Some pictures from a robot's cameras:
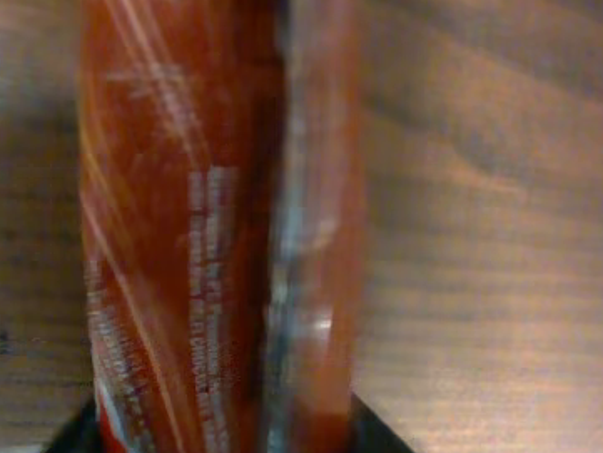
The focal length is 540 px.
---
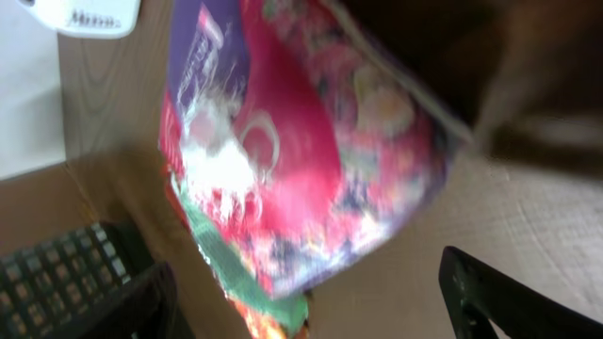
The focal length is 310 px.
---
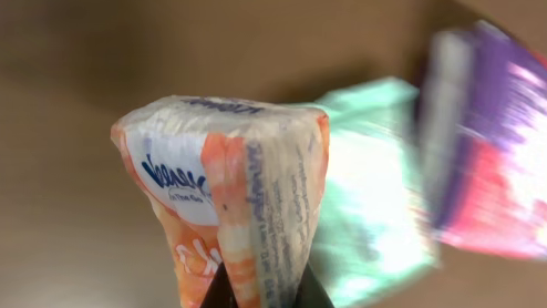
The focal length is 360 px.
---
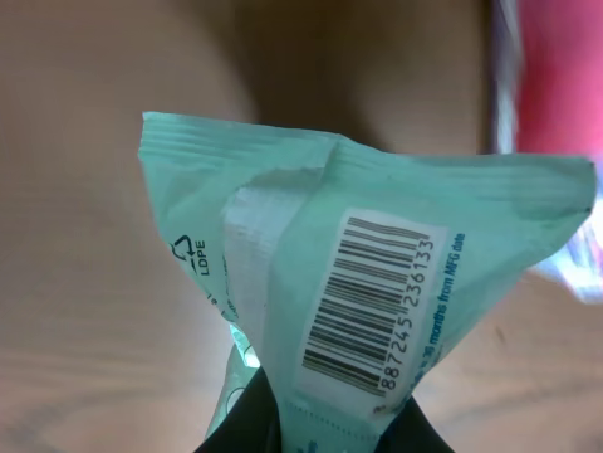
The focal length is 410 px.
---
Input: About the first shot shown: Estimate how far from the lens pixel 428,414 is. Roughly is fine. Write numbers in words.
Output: twelve centimetres
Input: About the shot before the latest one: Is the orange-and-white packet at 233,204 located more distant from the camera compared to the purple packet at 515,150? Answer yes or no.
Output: no
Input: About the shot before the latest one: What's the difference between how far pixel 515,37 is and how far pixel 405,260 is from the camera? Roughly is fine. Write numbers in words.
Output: nine centimetres
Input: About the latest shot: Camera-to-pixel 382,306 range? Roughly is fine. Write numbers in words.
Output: seven centimetres
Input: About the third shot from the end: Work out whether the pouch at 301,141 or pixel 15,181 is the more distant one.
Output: pixel 15,181
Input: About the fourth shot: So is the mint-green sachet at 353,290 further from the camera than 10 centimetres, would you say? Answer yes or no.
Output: no
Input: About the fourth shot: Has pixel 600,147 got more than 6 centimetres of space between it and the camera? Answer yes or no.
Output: yes
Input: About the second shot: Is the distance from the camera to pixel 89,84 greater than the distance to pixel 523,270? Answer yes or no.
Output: yes
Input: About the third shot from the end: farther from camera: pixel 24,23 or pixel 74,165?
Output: pixel 74,165
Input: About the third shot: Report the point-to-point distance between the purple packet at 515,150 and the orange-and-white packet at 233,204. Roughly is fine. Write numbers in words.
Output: twenty-three centimetres
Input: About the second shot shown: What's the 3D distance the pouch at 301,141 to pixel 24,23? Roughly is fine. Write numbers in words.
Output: forty-nine centimetres
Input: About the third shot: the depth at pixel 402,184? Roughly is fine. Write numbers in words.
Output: twenty-two centimetres
